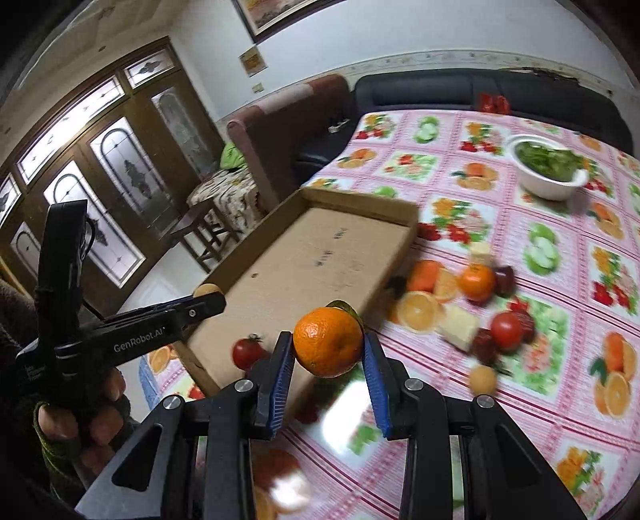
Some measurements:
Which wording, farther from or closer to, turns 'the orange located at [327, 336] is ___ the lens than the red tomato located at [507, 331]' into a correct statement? Closer to.
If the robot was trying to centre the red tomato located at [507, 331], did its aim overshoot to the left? Yes.
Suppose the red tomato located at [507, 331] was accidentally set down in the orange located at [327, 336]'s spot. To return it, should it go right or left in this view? Right.
